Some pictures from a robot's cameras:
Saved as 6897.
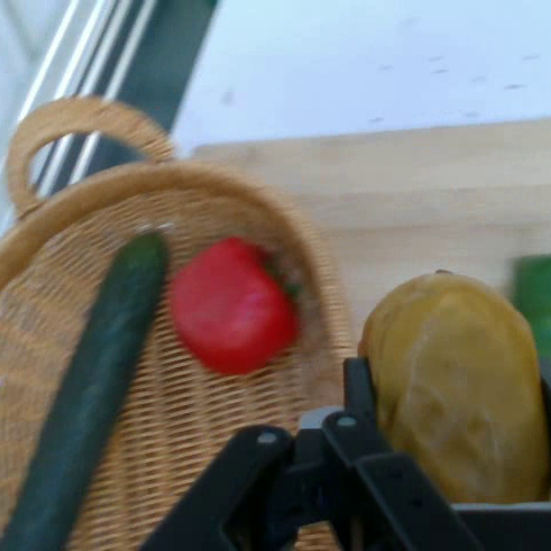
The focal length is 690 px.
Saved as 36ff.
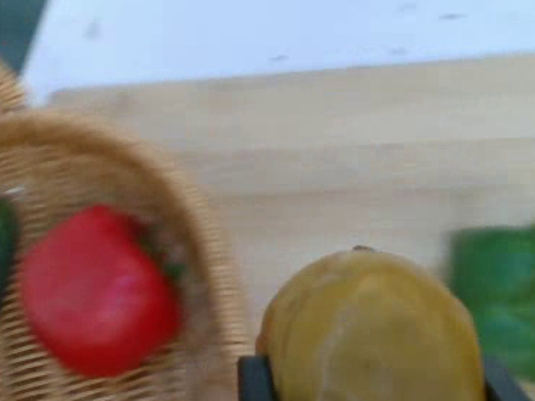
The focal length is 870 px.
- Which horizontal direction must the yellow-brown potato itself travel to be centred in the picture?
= left
